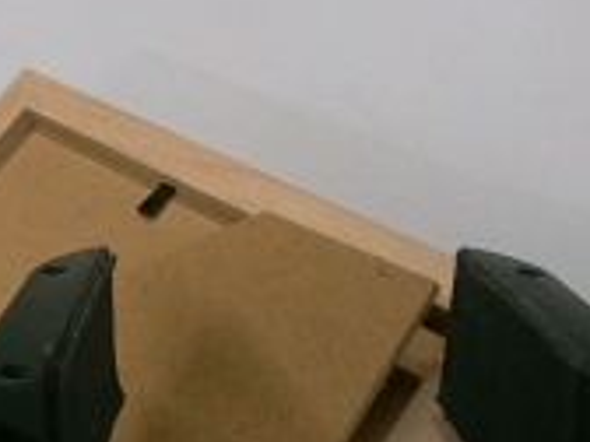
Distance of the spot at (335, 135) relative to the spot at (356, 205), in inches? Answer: approximately 0.8 inches
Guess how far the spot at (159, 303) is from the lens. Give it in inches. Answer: approximately 4.7 inches
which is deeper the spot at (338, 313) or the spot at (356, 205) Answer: the spot at (356, 205)
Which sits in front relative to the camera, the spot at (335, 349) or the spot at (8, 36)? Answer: the spot at (335, 349)
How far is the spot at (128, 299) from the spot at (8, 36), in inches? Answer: approximately 5.2 inches
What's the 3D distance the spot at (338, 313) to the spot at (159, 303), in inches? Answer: approximately 1.2 inches
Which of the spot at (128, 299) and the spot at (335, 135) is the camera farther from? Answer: the spot at (335, 135)
